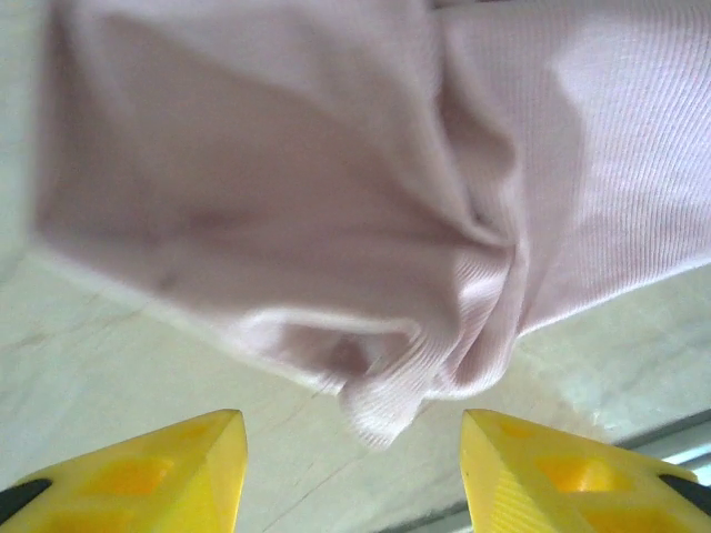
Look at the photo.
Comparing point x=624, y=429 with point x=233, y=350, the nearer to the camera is point x=233, y=350.
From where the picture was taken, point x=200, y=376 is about 15.6 centimetres away.
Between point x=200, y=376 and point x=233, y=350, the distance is 1.6 centimetres.
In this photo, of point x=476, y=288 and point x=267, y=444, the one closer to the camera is point x=476, y=288.
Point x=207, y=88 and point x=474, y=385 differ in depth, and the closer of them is point x=207, y=88.
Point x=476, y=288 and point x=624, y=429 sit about 13.8 centimetres from each other.
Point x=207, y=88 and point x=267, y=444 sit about 13.3 centimetres from each other.
